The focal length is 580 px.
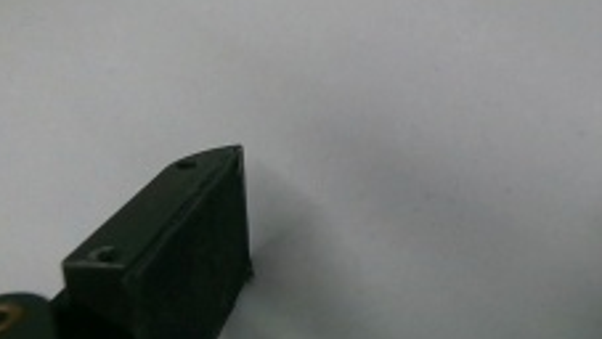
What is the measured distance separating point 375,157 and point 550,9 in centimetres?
5.2

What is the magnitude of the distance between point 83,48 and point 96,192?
35mm

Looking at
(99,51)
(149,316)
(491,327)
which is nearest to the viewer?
(149,316)

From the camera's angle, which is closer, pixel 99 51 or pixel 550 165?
pixel 550 165

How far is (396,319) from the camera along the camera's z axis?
8.8 centimetres

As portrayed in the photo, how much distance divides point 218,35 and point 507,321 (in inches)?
3.10

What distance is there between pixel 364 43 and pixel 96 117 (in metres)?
0.052

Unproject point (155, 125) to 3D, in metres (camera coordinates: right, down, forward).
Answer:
(-0.026, -0.008, 0.110)

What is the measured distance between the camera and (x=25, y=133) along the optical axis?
0.113 metres

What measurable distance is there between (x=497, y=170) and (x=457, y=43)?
1.19 inches

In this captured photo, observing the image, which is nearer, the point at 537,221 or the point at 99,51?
the point at 537,221

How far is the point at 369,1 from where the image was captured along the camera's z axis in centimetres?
12.2

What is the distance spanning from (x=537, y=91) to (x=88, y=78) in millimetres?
86

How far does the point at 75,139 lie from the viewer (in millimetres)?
111

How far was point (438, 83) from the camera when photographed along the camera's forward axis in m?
0.106

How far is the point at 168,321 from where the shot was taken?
0.069 meters

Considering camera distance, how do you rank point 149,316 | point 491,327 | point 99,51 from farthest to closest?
1. point 99,51
2. point 491,327
3. point 149,316

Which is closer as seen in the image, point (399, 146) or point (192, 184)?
point (192, 184)

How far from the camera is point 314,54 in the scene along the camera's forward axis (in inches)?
4.53

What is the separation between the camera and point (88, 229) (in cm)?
10.2

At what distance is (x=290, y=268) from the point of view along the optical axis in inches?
3.71

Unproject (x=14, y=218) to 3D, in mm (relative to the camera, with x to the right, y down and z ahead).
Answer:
(-47, 8, 106)

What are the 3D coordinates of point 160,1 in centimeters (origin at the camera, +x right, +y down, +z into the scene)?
(-3.0, -3.7, 13.0)
